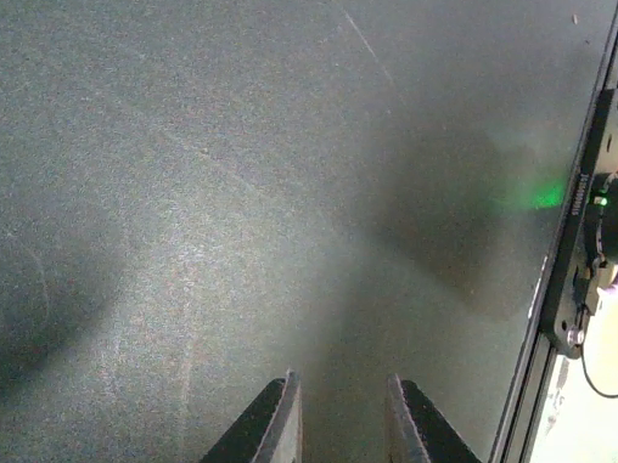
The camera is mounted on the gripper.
Q: Is the spot at pixel [383, 328] more remote from the camera than the spot at pixel [162, 275]?
a. Yes
b. No
A: a
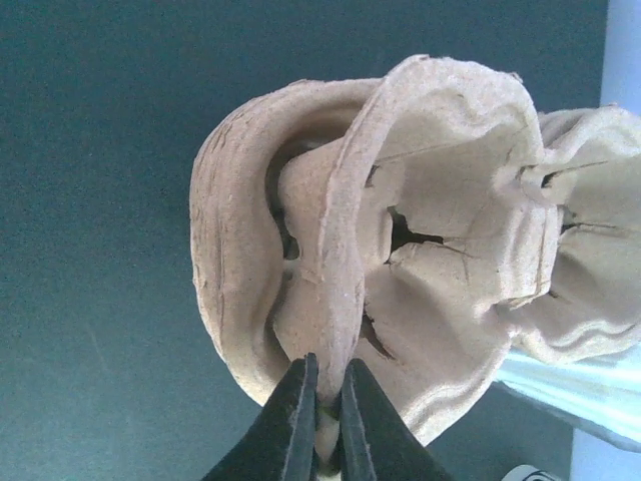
Q: Is the spot at pixel [303, 100] more remote from the camera than the spot at pixel [564, 373]?
a. No
b. Yes
A: a
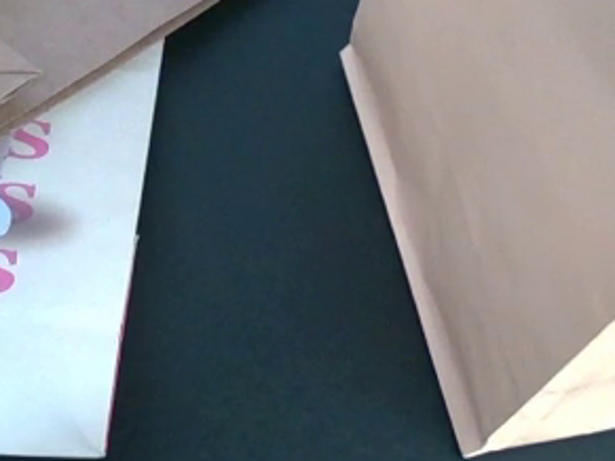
Q: Is the spot at pixel [261, 197] more remote from the camera than the spot at pixel [472, 134]?
a. No
b. Yes
A: b
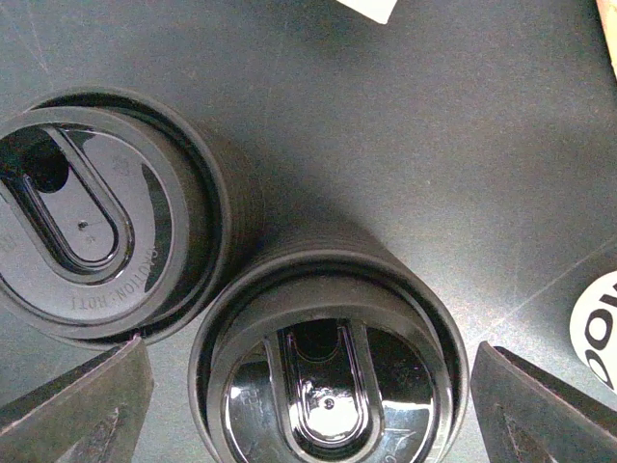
Q: Is the spot at pixel [486, 353] more remote from the camera than the spot at pixel [483, 137]?
a. No
b. Yes
A: a
